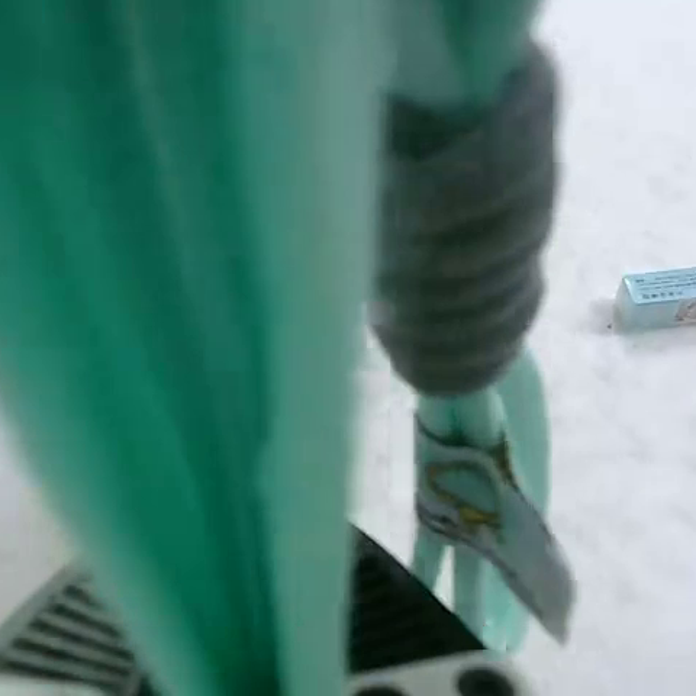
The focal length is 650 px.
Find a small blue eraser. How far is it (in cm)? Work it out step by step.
Position in the image: (676, 293)
Edge pixels: (672, 270), (678, 325)
Size in pixels = √((678 - 672)² + (325 - 270)²) = 55 px
Real size ≈ 2.1 cm
Depth = focal length × real size / size in pixels = 650 × 2.1 / 55 = 24.8 cm
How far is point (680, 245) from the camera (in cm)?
27.4
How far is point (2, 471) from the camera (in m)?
0.28
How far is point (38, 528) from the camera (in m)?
0.26
